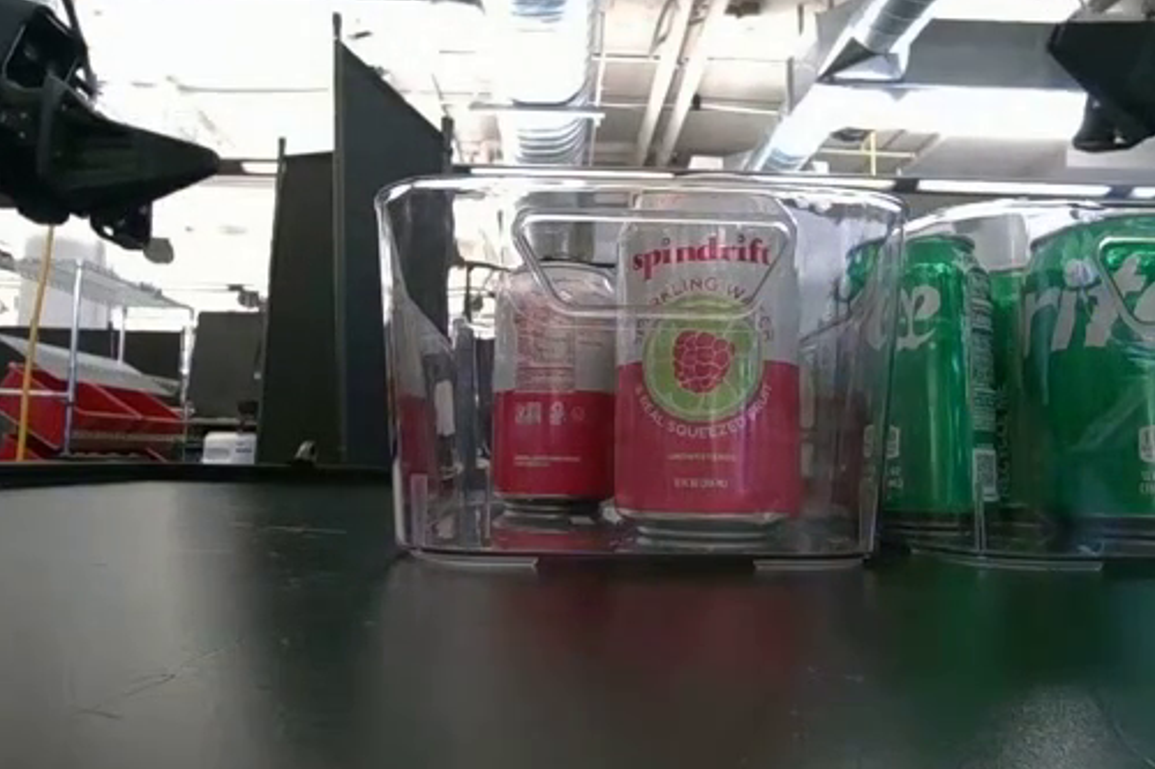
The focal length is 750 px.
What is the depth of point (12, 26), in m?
0.385
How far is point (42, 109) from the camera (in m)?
0.367
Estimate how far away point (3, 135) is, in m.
0.364
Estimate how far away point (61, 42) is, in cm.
41.1
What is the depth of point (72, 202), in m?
0.385
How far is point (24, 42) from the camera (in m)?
0.389
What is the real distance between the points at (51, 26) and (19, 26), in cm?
1.9
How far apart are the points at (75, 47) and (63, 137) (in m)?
0.080
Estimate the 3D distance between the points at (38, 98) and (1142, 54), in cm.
52.1
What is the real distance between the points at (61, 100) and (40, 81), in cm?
5.1
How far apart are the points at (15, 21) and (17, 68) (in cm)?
2.2
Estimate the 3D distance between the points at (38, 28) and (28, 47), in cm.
1.1
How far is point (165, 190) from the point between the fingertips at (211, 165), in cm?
2.8
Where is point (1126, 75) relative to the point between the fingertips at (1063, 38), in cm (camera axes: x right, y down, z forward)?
2.2, 2.2, -1.0
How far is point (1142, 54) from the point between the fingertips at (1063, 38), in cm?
3.3
